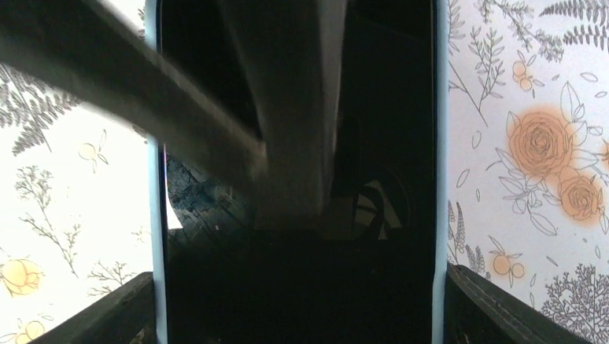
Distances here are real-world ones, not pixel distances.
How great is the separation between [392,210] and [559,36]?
0.702 feet

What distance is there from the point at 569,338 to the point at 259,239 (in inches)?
2.50

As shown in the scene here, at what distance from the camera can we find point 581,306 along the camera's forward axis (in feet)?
0.676

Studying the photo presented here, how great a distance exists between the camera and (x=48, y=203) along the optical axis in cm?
16.0

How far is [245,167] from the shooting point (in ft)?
0.203

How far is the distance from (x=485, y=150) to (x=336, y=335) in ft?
0.530

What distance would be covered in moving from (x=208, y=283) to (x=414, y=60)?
7.7 centimetres

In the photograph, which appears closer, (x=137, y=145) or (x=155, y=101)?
(x=155, y=101)

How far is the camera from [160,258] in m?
0.085

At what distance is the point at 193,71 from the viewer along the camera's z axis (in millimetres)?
78

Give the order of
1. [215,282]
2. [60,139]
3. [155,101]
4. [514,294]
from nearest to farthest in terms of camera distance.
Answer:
[155,101] < [215,282] < [60,139] < [514,294]

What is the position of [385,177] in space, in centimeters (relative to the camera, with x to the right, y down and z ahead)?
(2.1, 0.1, 8.7)

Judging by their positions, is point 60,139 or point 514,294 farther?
point 514,294

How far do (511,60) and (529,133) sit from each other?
0.046m

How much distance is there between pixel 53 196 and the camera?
0.160 metres

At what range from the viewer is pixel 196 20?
0.259 ft

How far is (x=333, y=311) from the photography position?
0.282 ft

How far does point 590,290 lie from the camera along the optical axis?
20.8cm

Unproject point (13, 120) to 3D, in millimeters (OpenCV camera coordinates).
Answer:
(-142, -25, 159)

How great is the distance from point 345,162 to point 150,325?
6.4 cm

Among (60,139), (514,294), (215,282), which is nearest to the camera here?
(215,282)

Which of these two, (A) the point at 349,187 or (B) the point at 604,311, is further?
(B) the point at 604,311

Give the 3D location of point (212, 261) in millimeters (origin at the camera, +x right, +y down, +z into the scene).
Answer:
(-23, 23, 85)
